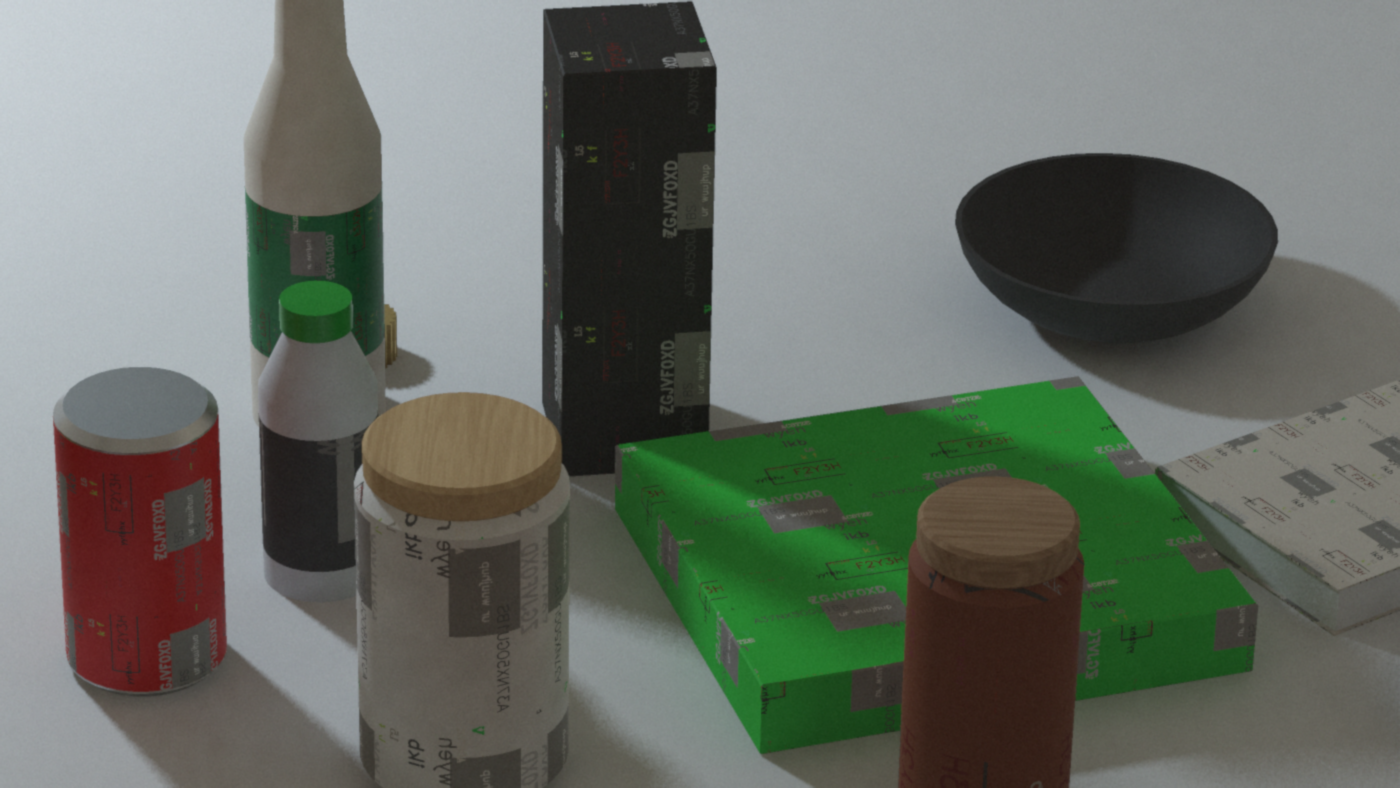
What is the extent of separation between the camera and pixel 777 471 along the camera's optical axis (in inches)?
82.54

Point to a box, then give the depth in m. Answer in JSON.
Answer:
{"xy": [626, 227], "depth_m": 2.096}

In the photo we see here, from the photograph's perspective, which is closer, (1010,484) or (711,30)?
(1010,484)

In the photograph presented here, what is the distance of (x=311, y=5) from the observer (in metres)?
2.084

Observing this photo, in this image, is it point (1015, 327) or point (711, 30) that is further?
point (711, 30)

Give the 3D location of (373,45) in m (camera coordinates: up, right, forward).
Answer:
(0.180, -0.169, 2.526)

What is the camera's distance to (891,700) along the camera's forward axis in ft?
6.482

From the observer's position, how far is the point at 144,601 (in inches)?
77.56

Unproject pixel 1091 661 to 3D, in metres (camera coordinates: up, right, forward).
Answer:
(-0.109, 0.160, 1.998)

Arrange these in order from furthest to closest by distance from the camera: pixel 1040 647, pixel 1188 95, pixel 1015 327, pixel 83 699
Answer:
pixel 1188 95, pixel 1015 327, pixel 83 699, pixel 1040 647

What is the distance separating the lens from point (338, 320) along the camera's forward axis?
2010mm

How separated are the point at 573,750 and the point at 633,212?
0.254 meters

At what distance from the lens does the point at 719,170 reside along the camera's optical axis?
7.912ft

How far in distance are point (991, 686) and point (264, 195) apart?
0.445 m

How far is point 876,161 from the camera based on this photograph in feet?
7.950

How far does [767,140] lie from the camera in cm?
244.1

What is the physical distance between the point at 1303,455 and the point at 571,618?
33.5cm

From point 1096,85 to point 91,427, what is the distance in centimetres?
73.3
